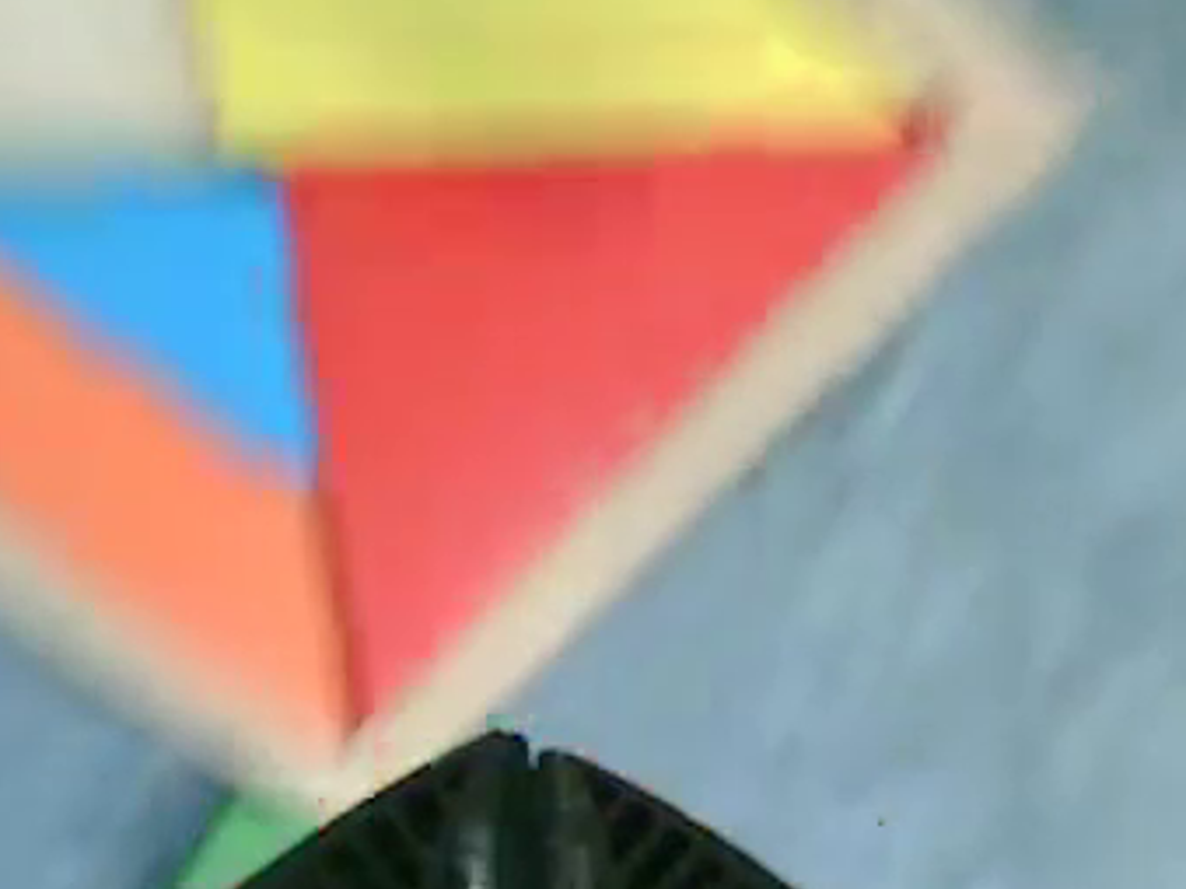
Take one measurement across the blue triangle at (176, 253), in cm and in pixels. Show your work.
True size ~ 2.3 cm
Edges: (113, 344), (236, 169)
Size in the image = sqrt((236 - 113)**2 + (344 - 169)**2) = 214 px
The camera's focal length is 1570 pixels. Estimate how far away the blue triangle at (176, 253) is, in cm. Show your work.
Depth = focal length * true size / size in the image = 1570 * 2.3 / 214 = 16.9 cm
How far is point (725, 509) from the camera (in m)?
0.180
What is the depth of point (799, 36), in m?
0.152
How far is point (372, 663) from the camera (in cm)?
17.7
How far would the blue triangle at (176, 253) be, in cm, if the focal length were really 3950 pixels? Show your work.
Depth = focal length * true size / size in the image = 3950 * 2.3 / 214 = 42.5 cm
